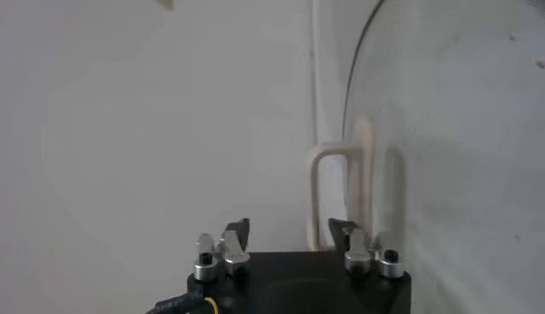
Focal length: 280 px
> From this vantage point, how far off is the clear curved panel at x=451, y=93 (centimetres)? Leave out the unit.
14.8
